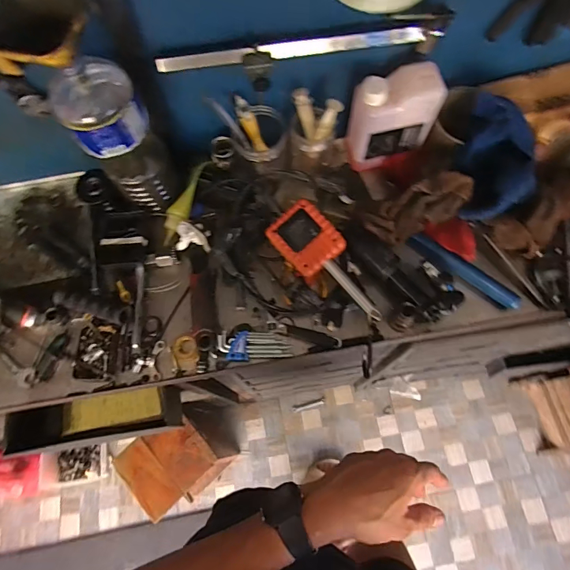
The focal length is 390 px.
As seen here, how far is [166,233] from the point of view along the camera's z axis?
0.69m

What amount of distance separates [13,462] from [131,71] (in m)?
1.30

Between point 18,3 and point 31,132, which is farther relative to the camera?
point 31,132

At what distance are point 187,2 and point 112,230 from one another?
14.46 inches

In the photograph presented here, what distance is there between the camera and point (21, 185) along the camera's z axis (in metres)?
0.73

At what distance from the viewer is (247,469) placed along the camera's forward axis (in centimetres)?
139.7

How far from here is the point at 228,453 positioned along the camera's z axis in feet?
4.63

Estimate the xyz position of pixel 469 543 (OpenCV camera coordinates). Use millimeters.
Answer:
(608, 853, 1289)

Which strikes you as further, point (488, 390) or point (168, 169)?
point (488, 390)

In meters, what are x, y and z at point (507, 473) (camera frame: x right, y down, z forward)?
(0.773, 0.655, 1.355)

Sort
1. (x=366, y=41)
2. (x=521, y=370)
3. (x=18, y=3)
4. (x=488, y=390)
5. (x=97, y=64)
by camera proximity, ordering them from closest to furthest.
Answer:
(x=18, y=3) < (x=97, y=64) < (x=366, y=41) < (x=521, y=370) < (x=488, y=390)

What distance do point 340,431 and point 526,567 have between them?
71.0 centimetres

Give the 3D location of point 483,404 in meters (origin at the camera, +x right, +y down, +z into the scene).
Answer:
(0.720, 0.435, 1.420)

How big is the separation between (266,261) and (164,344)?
0.717ft

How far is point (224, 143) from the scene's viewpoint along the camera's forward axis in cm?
68.5

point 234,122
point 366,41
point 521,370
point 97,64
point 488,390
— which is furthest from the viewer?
point 488,390

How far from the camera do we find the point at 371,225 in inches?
25.39

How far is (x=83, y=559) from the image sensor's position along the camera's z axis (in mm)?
1349

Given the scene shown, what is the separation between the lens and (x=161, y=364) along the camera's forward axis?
0.63m

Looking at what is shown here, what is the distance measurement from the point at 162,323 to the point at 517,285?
0.59 m

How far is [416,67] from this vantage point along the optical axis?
0.59 metres

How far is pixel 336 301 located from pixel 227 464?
1.00 meters

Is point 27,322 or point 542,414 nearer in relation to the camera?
point 27,322
